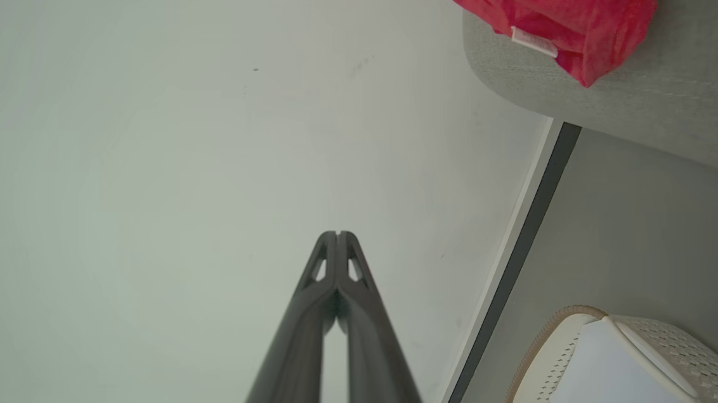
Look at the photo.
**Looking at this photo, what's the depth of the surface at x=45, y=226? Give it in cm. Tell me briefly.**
The depth of the surface at x=45, y=226 is 55.7 centimeters.

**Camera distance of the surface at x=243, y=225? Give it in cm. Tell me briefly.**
The depth at the surface at x=243, y=225 is 60.3 centimeters.

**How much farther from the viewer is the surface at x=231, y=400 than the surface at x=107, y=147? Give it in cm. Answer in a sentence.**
With the surface at x=107, y=147 set to zero depth, the surface at x=231, y=400 sits at 26.5 centimeters.

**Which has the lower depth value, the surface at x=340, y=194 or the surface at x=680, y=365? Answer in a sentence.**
In the depth comparison of the surface at x=340, y=194 and the surface at x=680, y=365, the closer one is the surface at x=680, y=365.

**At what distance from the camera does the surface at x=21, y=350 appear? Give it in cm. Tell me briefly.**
The surface at x=21, y=350 sits 65.8 centimeters from the camera.

